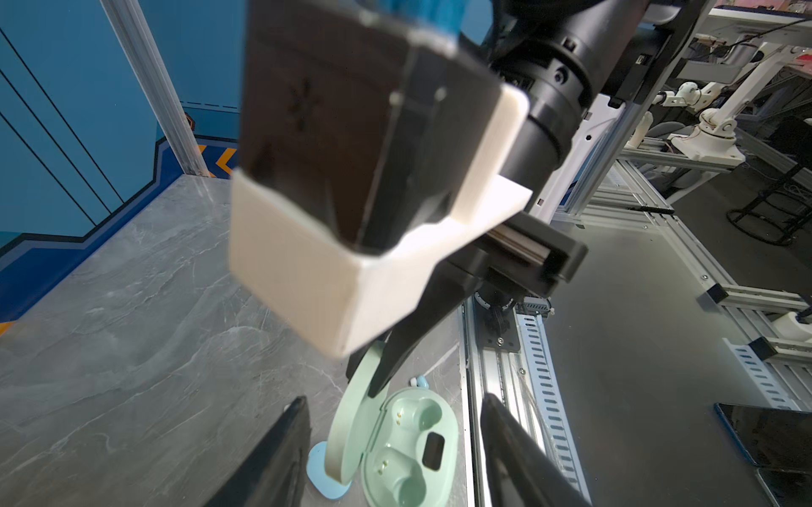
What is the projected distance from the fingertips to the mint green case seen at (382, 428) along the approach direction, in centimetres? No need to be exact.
3 centimetres
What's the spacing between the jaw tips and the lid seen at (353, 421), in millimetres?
37 millimetres
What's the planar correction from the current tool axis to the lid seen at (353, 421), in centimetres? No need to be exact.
2 centimetres left, 3 centimetres down
